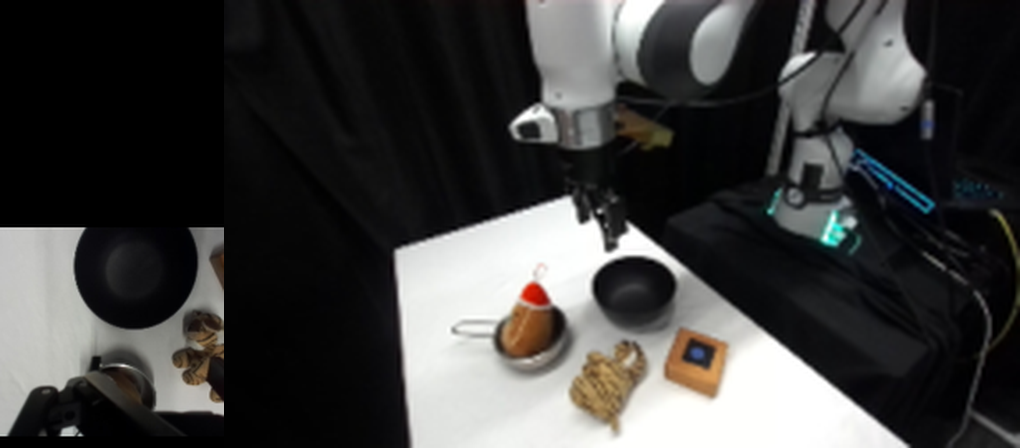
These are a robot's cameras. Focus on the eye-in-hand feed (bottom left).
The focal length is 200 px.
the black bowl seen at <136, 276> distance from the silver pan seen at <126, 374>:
0.179 m.
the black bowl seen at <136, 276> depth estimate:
0.345 m.
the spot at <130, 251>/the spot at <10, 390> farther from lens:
The spot at <10, 390>.
